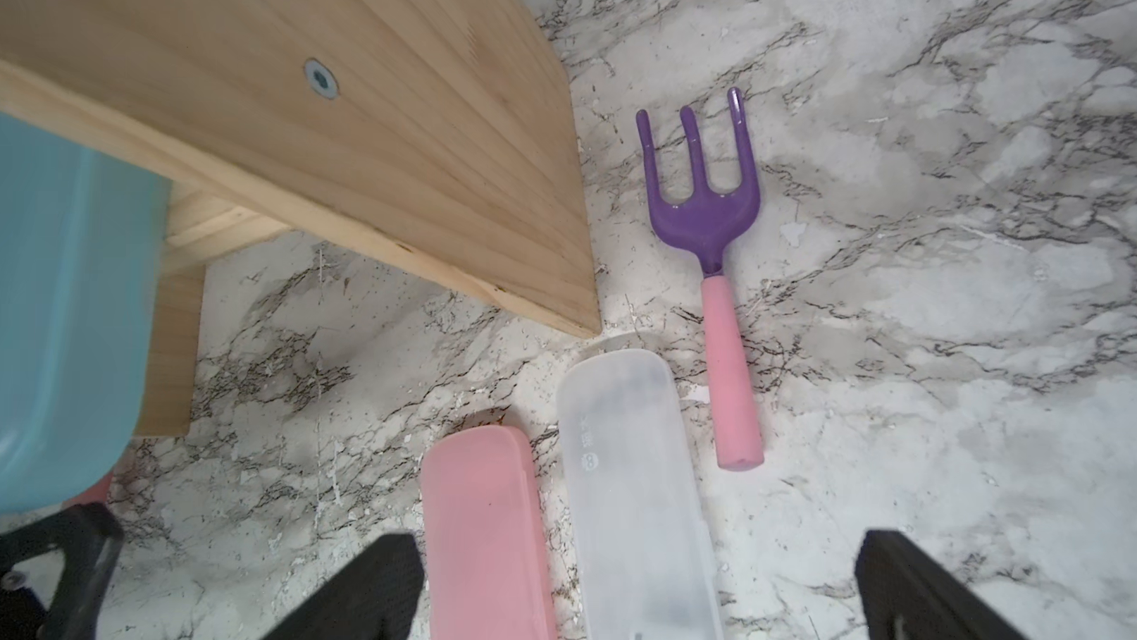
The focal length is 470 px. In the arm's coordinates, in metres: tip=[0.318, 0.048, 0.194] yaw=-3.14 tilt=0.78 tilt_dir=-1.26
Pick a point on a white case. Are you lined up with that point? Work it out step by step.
White case: pixel (640, 536)
Going straight down, the gripper lands at: (730, 486)
Gap right in the image ≈ -0.052 m
Gap up in the image ≈ -0.026 m
Image right, in the arm's axes = (cos(yaw), sin(yaw)) = (cos(-3.14), sin(-3.14)) = (-1.000, -0.002)
Image up, in the arm's axes = (-sin(yaw), cos(yaw)) = (0.002, -1.000)
Move = gap right × image right + gap up × image up = -0.052 × (-1.000, -0.002) + (-0.026) × (0.002, -1.000) = (0.052, 0.026) m
Target = tip + move = (0.318, 0.048) + (0.052, 0.026) = (0.370, 0.074) m
Length of the move = √(0.052² + 0.026²) = 0.058 m
Lined up (within 0.02 m)? 0.058 ≥ 0.02, so no
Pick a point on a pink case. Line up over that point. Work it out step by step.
Pink case: pixel (490, 570)
Going straight down, the gripper lands at: (730, 486)
Gap right in the image ≈ -0.145 m
Gap up in the image ≈ -0.049 m
Image right, in the arm's axes = (cos(yaw), sin(yaw)) = (cos(-3.14), sin(-3.14)) = (-1.000, -0.002)
Image up, in the arm's axes = (-sin(yaw), cos(yaw)) = (0.002, -1.000)
Move = gap right × image right + gap up × image up = -0.145 × (-1.000, -0.002) + (-0.049) × (0.002, -1.000) = (0.145, 0.049) m
Target = tip + move = (0.318, 0.048) + (0.145, 0.049) = (0.463, 0.097) m
Length of the move = √(0.145² + 0.049²) = 0.153 m
Lined up already (within 0.02 m)? 0.153 ≥ 0.02, so no
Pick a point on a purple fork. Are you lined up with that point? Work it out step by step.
Purple fork: pixel (705, 218)
Going straight down, the gripper lands at: (730, 486)
Gap right in the image ≈ -0.008 m
Gap up in the image ≈ 0.149 m
Image right, in the arm's axes = (cos(yaw), sin(yaw)) = (cos(-3.14), sin(-3.14)) = (-1.000, -0.002)
Image up, in the arm's axes = (-sin(yaw), cos(yaw)) = (0.002, -1.000)
Move = gap right × image right + gap up × image up = -0.008 × (-1.000, -0.002) + 0.149 × (0.002, -1.000) = (0.008, -0.149) m
Target = tip + move = (0.318, 0.048) + (0.008, -0.149) = (0.326, -0.101) m
Length of the move = √(0.008² + (-0.149)²) = 0.149 m
Lined up (within 0.02 m)? 0.149 ≥ 0.02, so no
